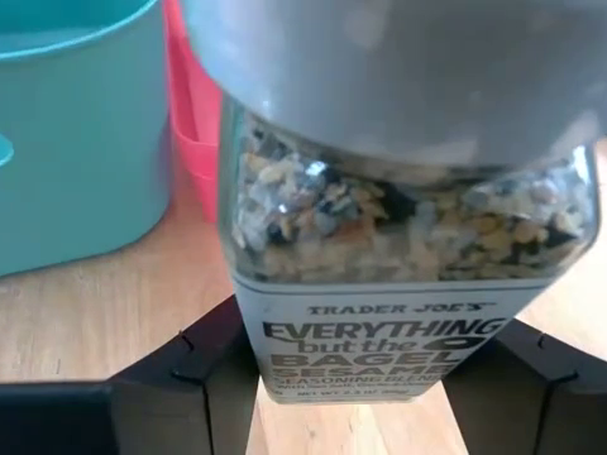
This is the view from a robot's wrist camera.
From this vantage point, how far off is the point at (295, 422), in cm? 17.0
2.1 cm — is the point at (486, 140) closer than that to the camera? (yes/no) no
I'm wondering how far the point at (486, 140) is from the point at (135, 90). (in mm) 140
